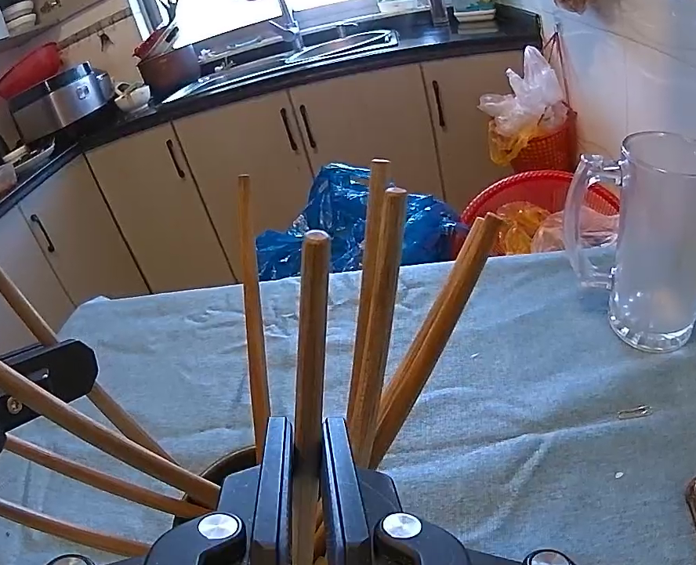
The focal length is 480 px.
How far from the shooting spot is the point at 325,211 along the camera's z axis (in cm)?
86.5

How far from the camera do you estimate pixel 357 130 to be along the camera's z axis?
1.291 meters

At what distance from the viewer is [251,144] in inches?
52.62

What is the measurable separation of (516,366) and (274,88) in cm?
112.2

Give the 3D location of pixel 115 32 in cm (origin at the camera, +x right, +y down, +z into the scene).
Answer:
(-91.6, -104.3, 160.9)

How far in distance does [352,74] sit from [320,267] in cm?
123.8

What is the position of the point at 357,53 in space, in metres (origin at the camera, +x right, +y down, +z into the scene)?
(0.037, -0.630, 1.223)

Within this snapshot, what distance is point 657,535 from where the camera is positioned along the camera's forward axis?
0.211m

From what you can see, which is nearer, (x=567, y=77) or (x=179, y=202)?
(x=567, y=77)

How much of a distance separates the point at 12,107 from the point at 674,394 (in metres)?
1.804

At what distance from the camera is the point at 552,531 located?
234mm

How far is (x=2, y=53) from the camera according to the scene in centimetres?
149.8

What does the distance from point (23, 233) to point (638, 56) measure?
1.449 meters

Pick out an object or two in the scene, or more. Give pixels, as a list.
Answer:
- chopsticks [389,314]
- glass mug [662,251]

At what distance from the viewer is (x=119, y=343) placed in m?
0.468

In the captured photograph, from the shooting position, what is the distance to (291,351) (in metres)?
0.409

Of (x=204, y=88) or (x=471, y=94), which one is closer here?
(x=471, y=94)

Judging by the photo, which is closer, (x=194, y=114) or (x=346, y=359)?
(x=346, y=359)
